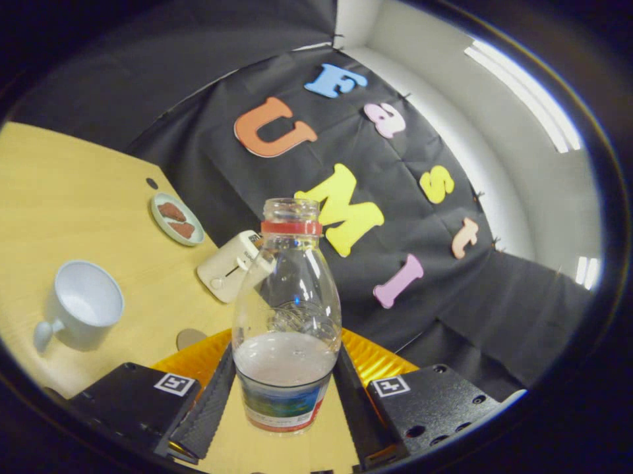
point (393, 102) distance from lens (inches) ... 37
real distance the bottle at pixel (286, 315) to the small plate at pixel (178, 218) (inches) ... 25
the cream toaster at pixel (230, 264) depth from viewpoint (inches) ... 18
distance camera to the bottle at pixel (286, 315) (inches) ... 4
